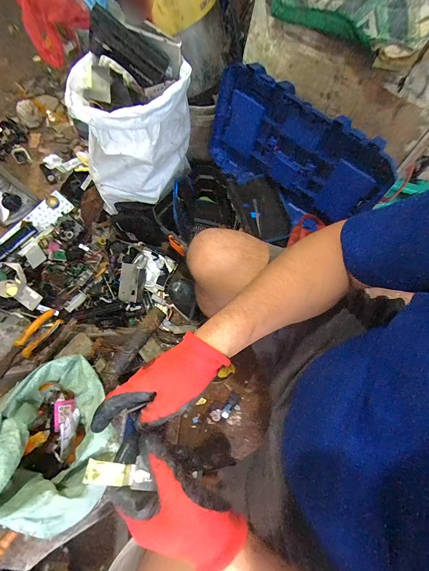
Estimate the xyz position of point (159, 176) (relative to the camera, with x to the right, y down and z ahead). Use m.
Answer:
(-0.152, -0.302, 0.755)

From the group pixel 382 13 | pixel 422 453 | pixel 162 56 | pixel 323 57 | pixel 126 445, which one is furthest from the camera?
pixel 162 56

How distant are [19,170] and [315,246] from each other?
4.067ft

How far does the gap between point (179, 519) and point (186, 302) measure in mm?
652

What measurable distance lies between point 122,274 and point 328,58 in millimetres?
751

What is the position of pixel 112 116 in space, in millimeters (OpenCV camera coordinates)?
(-214, -354, 573)

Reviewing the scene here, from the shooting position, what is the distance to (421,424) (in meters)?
0.341

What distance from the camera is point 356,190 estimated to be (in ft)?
2.128

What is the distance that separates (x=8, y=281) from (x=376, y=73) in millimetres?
1125

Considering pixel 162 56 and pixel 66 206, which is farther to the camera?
pixel 66 206

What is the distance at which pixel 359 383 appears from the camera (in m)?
0.383

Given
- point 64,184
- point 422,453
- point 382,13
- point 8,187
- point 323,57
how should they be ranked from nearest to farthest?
point 422,453 → point 382,13 → point 323,57 → point 8,187 → point 64,184

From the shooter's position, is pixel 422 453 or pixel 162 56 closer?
pixel 422 453

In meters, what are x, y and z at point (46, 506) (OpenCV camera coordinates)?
(-0.216, 0.285, 0.339)

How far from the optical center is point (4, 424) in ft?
1.259

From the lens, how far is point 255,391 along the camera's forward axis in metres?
0.832

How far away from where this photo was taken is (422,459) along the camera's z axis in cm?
33.0

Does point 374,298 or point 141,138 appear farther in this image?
point 141,138

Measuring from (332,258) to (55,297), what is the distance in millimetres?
908

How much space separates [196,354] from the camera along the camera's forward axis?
29.8 centimetres

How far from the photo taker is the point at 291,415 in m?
0.411

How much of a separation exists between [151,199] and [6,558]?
802 millimetres

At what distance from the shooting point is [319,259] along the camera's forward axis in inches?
13.72
